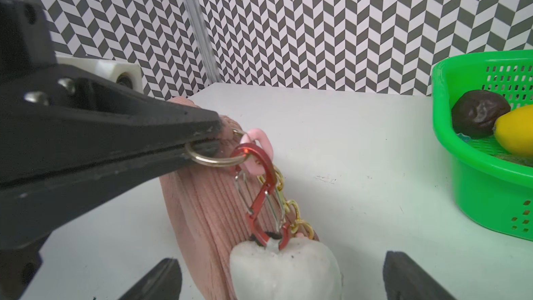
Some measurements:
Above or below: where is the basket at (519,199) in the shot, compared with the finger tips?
Above
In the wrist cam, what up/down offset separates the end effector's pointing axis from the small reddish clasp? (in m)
0.036 up
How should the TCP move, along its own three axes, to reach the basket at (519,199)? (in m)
0.202 to the right, then 0.037 down, then 0.078 forward
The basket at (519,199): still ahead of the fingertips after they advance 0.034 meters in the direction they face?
Yes
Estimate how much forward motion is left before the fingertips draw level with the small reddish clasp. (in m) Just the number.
0.025
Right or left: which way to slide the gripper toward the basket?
right
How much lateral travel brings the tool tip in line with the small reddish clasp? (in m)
0.008 to the left
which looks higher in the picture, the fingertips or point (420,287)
The fingertips
